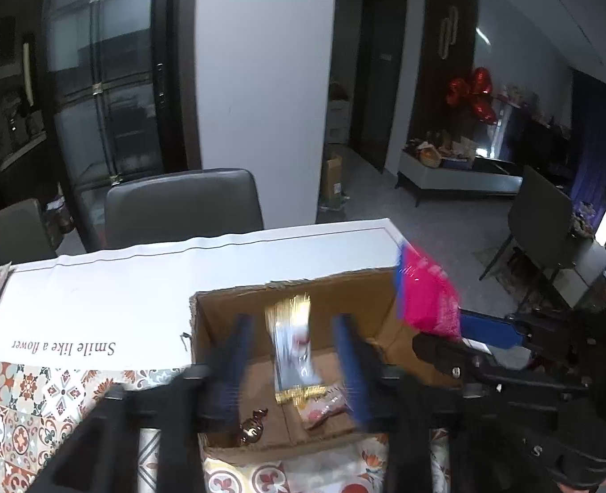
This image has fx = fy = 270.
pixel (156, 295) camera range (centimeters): 41.9
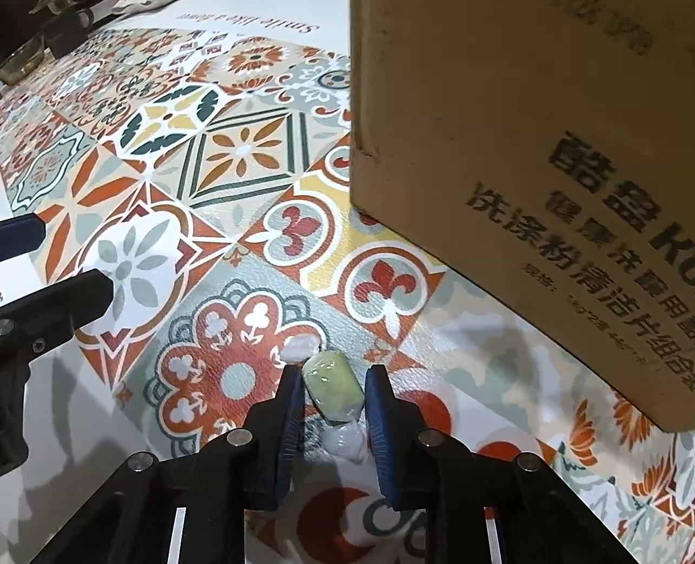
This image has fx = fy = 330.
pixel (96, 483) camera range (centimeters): 10.2
